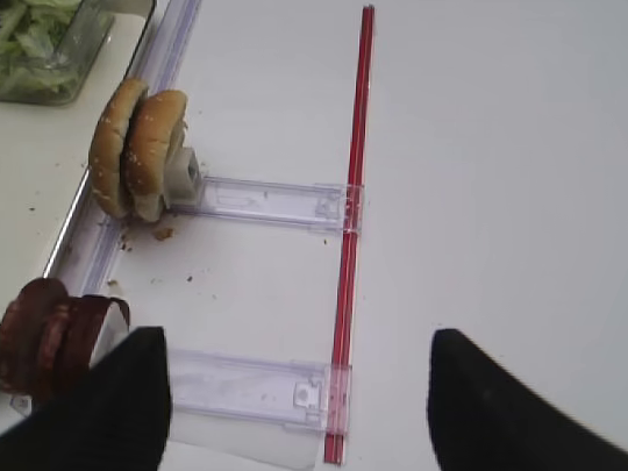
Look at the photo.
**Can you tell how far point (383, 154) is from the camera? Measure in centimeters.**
It's 43.6 cm away.

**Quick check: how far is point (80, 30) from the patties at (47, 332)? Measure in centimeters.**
Looks like 27.5 cm.

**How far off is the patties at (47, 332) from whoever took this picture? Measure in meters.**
The patties at (47, 332) sits about 0.290 m away.

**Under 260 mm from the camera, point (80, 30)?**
nope

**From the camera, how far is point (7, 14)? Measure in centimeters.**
That's 46.7 cm.

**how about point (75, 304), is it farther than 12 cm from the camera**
yep

